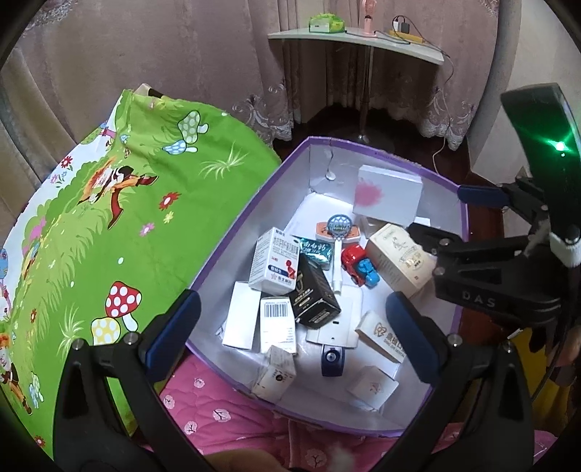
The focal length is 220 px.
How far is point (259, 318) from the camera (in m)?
0.251
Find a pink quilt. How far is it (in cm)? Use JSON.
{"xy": [214, 409], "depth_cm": 16.7}
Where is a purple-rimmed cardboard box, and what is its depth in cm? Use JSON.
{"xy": [299, 177], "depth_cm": 34.0}
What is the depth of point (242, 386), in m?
0.147
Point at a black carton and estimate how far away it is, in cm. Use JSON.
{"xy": [315, 305], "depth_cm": 21.6}
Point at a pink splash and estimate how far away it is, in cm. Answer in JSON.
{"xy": [368, 194], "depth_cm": 28.7}
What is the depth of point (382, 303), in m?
0.280
